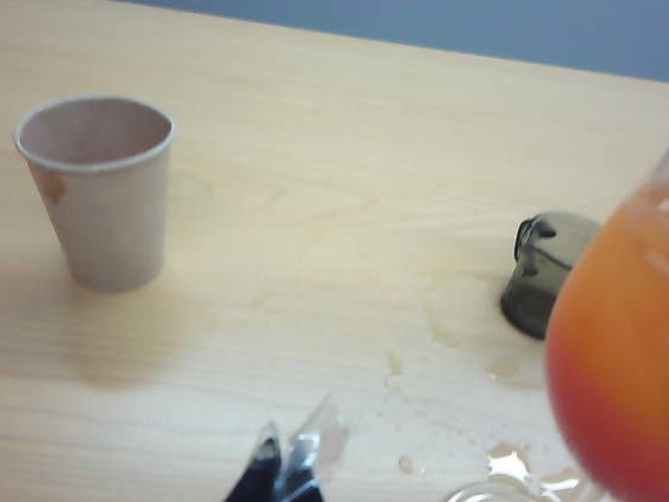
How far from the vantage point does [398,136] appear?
0.511m

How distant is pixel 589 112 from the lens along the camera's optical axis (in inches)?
24.29

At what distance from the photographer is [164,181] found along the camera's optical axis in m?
0.290

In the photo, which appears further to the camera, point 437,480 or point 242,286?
point 242,286

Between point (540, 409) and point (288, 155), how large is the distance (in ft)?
0.916

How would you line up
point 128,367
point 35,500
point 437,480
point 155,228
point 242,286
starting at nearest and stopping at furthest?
point 35,500 → point 437,480 → point 128,367 → point 155,228 → point 242,286

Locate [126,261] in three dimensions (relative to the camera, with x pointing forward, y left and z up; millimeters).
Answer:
(301, 116, -6)

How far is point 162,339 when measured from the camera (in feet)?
0.962

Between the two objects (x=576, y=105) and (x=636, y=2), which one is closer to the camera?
(x=576, y=105)

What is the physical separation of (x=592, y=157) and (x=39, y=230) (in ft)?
1.599

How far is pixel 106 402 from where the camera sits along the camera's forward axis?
26.1cm

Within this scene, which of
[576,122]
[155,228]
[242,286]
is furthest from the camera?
[576,122]

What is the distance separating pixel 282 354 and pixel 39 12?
1.843ft

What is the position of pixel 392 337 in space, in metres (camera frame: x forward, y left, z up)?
(0.317, -0.034, -0.051)

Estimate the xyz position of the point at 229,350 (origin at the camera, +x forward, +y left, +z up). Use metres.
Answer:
(0.294, 0.057, -0.054)

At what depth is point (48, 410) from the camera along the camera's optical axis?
253 millimetres

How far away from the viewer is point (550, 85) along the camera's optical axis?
664mm

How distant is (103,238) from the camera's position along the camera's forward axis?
28.2 cm

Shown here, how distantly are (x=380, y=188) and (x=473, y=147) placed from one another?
13.2 cm

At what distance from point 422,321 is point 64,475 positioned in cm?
20.3

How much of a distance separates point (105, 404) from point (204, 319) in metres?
0.069

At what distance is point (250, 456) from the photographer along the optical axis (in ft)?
0.818

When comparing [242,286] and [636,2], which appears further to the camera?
[636,2]
